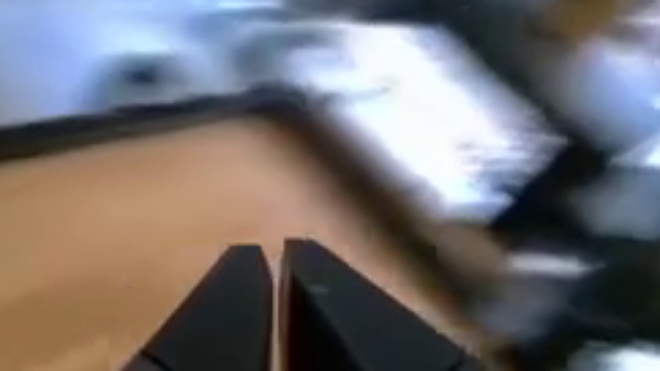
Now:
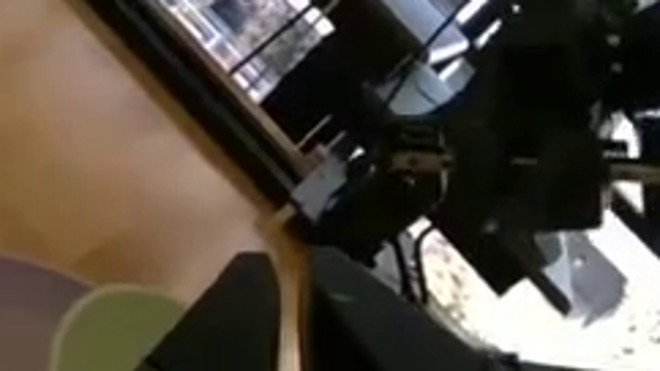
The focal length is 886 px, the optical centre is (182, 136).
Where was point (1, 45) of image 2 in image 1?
[221, 207]
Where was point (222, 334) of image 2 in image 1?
on the gripper
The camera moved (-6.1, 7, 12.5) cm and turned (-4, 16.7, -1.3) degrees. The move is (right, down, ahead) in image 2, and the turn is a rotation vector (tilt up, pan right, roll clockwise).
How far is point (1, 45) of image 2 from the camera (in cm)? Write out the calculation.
Match in image 1: (221, 207)
Lens distortion: small
Corrected for the turn = (221, 207) rotated by (4, -16.7, 1.3) degrees = (-43, 144)
Disparity in y = 144 - 45 = 99 px
Pixels from centre = 144 - 136 = 8 px
Depth = (focal length × move down - pixels from centre × move ahead) / disparity = (886 × 7 - 8 × 12.5) / 99 = (6202 - 100) / 99 = 6102 / 99 = 61.6 cm
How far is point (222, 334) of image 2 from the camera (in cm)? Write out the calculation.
Match in image 1: it moves with the camera, so can't triangulate
Depth ≈ 7.8 cm
